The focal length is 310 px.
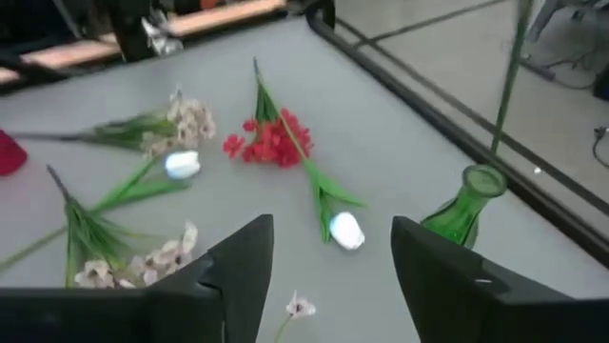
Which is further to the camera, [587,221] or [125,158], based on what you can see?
[125,158]

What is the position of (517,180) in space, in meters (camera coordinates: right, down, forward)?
(0.281, 0.009, 0.407)

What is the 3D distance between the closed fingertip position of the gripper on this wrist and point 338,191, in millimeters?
285

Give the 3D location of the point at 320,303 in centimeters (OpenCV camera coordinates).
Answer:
(1.5, 13.8, 32.6)

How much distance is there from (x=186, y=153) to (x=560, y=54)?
9.102ft

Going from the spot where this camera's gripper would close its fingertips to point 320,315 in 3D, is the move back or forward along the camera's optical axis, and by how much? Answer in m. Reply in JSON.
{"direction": "forward", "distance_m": 0.209}

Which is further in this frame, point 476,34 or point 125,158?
point 476,34

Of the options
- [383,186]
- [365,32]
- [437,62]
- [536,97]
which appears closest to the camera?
[383,186]

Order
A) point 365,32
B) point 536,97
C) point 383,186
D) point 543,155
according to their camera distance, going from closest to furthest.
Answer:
point 383,186 < point 543,155 < point 536,97 < point 365,32

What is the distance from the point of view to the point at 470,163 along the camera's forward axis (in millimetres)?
446

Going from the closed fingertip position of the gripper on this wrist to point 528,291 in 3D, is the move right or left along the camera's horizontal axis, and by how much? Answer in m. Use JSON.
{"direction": "right", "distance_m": 0.032}

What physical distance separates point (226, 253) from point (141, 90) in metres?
0.58

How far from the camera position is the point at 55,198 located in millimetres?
411

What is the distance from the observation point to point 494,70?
6.941ft

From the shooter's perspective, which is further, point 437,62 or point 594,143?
point 437,62

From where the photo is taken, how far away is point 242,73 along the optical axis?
1.922 ft

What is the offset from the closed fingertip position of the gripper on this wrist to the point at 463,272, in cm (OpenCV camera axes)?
(2.4, 0.3, -4.3)

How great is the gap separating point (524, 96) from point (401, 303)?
2.16 meters

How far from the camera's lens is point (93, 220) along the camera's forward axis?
1.229ft

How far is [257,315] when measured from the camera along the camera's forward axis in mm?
84

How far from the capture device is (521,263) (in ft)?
1.16

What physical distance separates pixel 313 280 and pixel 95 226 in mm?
270

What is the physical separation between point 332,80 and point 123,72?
0.40 meters

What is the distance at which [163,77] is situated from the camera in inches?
22.78

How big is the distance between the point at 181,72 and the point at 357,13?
8.155 ft

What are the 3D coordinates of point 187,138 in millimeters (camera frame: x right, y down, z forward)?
(-174, -52, 453)

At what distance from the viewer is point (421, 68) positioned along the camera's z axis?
2133mm
